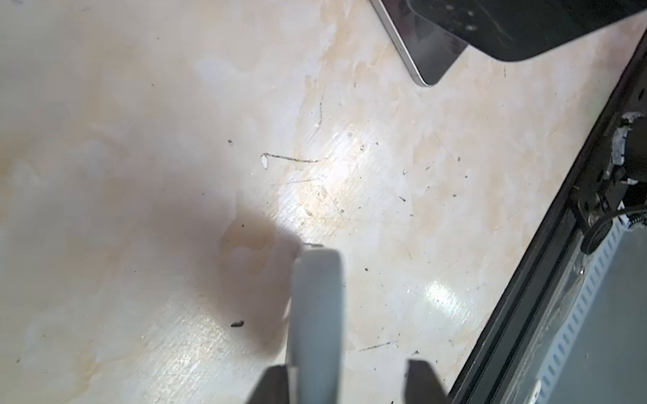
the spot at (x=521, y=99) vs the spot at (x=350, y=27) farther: spot at (x=521, y=99)
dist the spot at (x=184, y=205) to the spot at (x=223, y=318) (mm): 61
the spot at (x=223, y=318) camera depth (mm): 227
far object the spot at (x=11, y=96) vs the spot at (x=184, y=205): spot at (x=184, y=205)
